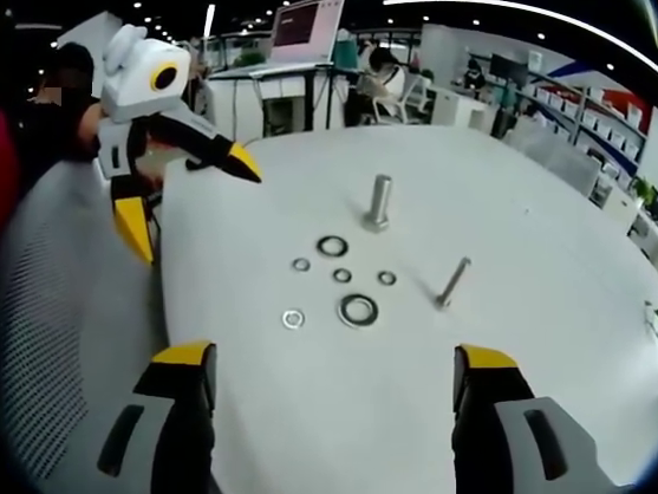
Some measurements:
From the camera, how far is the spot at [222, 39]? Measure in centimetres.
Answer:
283.8 centimetres
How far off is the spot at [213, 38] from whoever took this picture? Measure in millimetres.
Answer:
2762 millimetres
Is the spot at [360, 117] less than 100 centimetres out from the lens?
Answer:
nope
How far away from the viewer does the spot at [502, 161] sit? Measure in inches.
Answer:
23.9 inches
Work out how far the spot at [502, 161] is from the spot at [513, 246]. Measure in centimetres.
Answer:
48.1 centimetres
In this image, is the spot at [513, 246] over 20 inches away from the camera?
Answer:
nope
